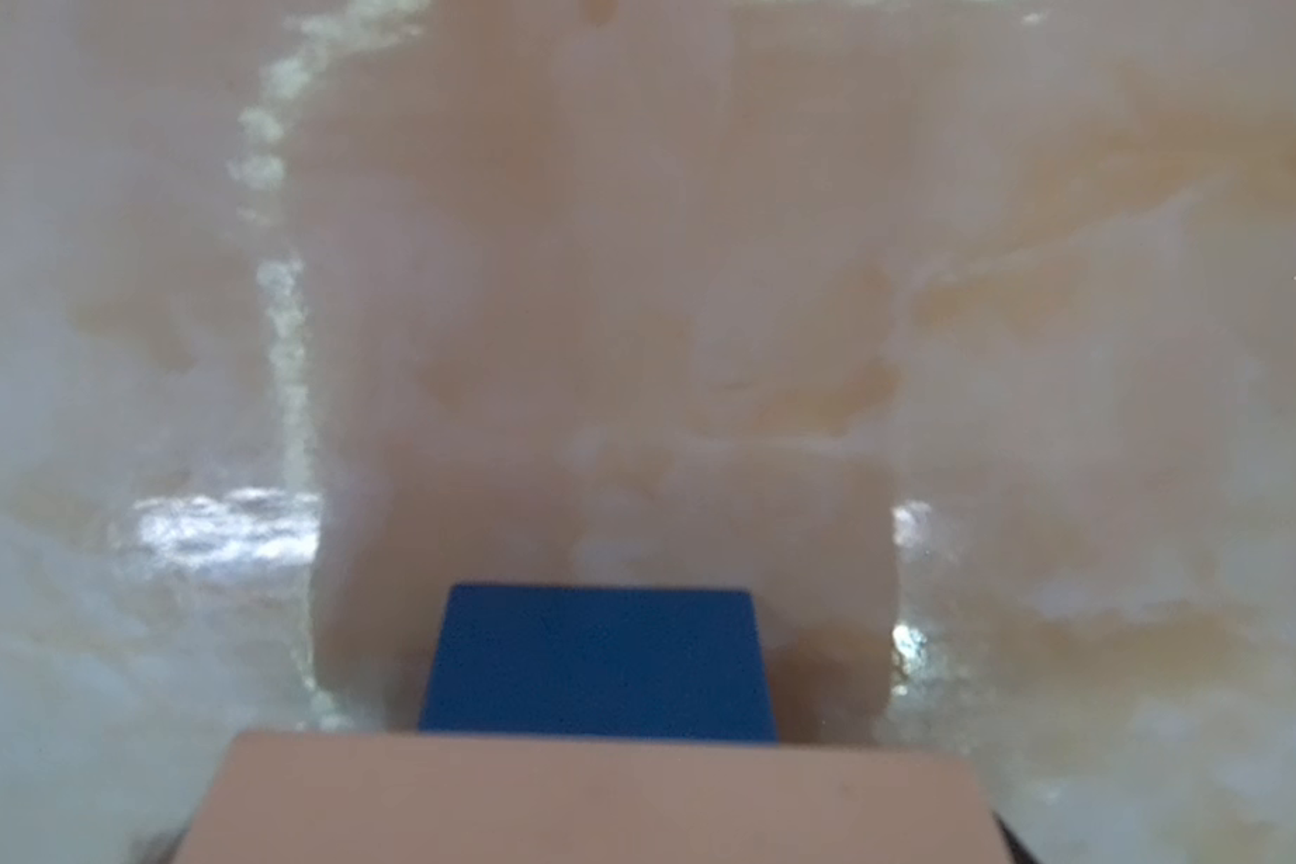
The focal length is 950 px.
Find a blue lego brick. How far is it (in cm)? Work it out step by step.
Pixel: (550, 662)
Edge pixels: (434, 656), (763, 667)
Apparent size = √((763 - 434)² + (667 - 656)²) = 329 px
Real size ≈ 3.2 cm
Depth = focal length · real size / apparent size = 950 · 3.2 / 329 = 9.2 cm
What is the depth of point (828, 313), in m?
0.089
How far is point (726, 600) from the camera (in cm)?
9.9
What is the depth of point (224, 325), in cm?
9.2
